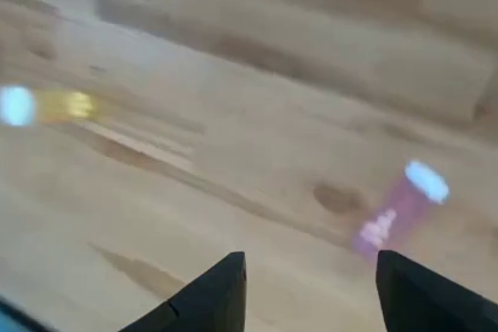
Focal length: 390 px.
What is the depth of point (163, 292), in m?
0.332
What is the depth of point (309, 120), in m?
0.251
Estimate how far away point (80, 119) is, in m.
0.319
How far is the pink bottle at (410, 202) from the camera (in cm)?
25.3
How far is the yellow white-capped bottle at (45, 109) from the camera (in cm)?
27.5
